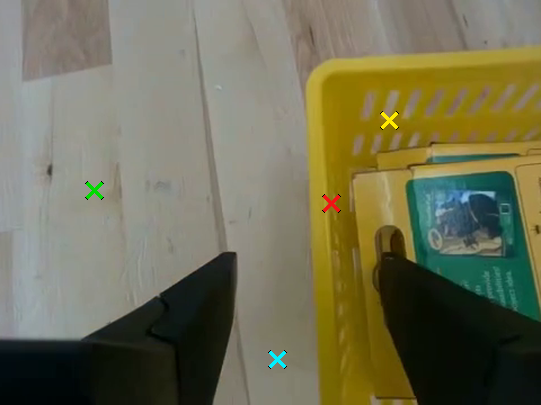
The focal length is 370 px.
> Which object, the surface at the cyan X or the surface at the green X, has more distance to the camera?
The surface at the green X
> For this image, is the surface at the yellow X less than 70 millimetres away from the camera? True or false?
False
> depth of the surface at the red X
104 millimetres
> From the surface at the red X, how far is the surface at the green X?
115 millimetres
